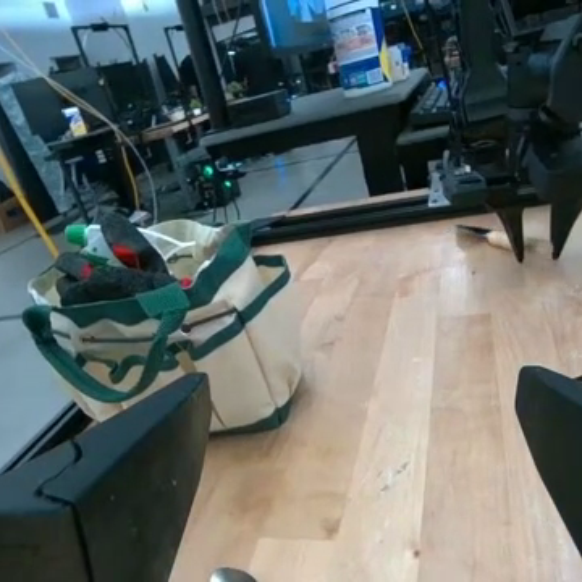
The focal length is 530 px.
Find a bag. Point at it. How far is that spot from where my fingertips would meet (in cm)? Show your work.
Where the fingertips would meet: pixel (359, 387), depth ≈ 11.0 cm
Bag: pixel (215, 328), depth ≈ 32.8 cm
Forward = object depth − fingertip depth = 32.8 − 11.0 = 21.8 cm
Right of the fingertips ≈ -7.0 cm
Down from the fingertips ≈ 0.1 cm
Total distance = √(forward² + right² + down²) = √(21.8² + (-7.0)² + 0.1²) = 22.9 cm
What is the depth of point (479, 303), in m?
0.495
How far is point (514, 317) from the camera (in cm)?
45.6
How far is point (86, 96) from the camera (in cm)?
446.0
